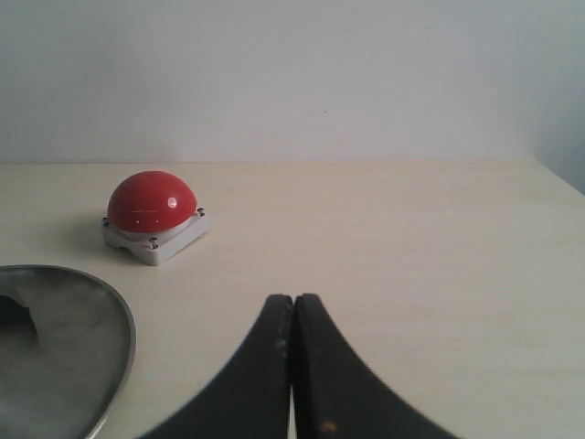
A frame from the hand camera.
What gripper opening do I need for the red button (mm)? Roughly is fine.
84 mm

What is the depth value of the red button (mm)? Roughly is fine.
441 mm

